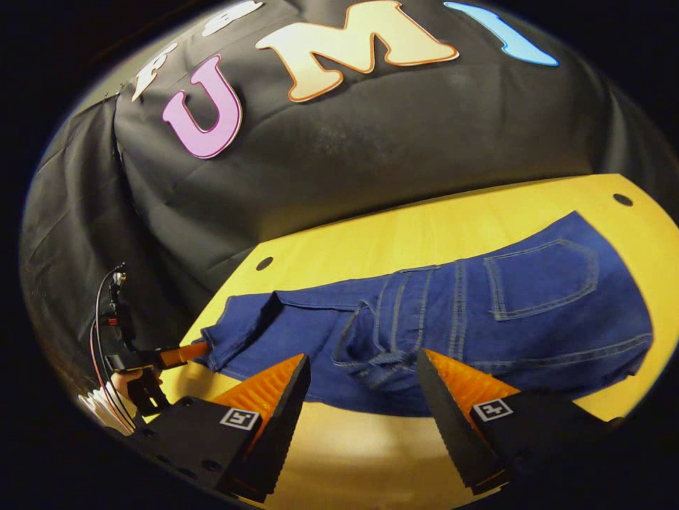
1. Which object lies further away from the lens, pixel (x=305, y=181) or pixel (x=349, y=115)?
Pixel (x=305, y=181).
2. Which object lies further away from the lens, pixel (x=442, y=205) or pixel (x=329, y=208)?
Pixel (x=329, y=208).
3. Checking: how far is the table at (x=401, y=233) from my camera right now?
About 42 cm from the camera.
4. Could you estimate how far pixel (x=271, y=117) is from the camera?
40 cm or so.
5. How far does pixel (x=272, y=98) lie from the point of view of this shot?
The depth is 36 cm.
